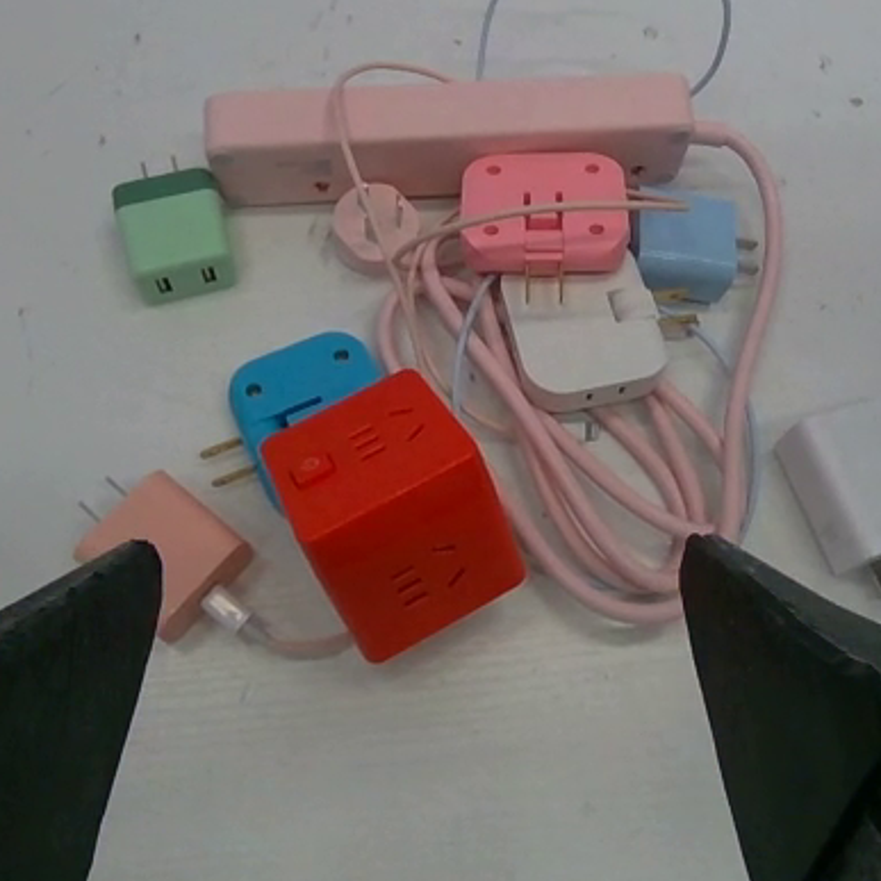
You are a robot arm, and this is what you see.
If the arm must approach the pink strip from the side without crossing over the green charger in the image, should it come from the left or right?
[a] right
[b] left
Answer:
a
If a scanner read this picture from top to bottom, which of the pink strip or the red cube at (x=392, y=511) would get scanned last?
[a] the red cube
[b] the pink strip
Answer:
a
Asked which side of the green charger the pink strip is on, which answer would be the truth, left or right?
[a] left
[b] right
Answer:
b
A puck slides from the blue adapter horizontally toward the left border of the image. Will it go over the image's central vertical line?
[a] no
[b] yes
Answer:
a
